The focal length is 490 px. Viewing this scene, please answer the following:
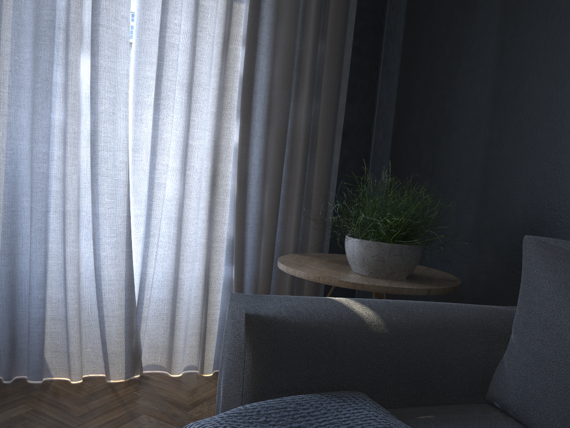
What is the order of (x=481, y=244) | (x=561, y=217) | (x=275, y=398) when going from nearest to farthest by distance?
(x=275, y=398) → (x=561, y=217) → (x=481, y=244)

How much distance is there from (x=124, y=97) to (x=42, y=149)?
1.21ft

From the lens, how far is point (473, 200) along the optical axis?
67.8 inches

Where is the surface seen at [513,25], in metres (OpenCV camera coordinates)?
(0.74, -0.63, 1.59)

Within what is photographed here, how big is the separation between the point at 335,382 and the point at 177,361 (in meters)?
1.24

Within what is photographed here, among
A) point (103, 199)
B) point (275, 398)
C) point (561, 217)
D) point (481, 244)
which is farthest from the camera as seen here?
point (103, 199)

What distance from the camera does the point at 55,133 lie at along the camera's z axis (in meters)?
1.90

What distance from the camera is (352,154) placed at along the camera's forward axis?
8.11ft

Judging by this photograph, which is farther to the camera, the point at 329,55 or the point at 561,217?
the point at 329,55

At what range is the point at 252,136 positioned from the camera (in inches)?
82.7

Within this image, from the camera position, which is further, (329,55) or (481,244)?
(329,55)

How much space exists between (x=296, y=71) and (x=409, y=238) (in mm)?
1035

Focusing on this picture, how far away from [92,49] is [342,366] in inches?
60.3

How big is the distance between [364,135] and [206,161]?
0.84 m

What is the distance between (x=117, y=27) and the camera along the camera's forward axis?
75.5 inches

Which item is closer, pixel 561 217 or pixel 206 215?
pixel 561 217

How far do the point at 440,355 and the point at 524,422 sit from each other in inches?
7.9

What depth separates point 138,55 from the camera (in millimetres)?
1973

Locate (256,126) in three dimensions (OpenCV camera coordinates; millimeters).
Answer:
(-120, -407, 2114)

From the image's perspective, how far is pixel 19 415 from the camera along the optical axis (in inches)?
65.3

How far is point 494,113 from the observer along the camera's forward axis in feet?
5.42

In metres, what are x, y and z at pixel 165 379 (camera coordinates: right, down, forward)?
(-0.50, 0.66, 2.06)

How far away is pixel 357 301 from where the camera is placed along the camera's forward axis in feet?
3.80
